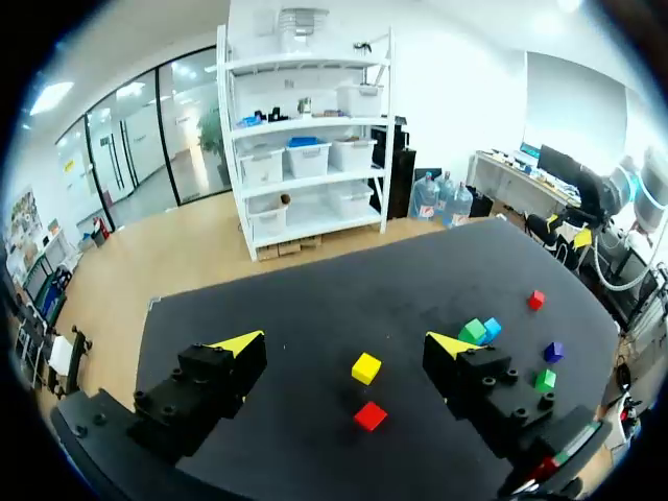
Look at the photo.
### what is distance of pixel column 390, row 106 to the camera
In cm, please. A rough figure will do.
Roughly 126 cm.

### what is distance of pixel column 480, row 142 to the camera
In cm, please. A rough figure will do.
Roughly 211 cm.

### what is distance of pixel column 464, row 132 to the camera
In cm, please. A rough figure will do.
Roughly 198 cm.

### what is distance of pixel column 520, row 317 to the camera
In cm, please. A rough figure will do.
Roughly 35 cm.

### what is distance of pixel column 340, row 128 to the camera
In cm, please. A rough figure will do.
Roughly 169 cm.

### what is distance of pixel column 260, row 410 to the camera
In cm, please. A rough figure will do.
Roughly 24 cm.

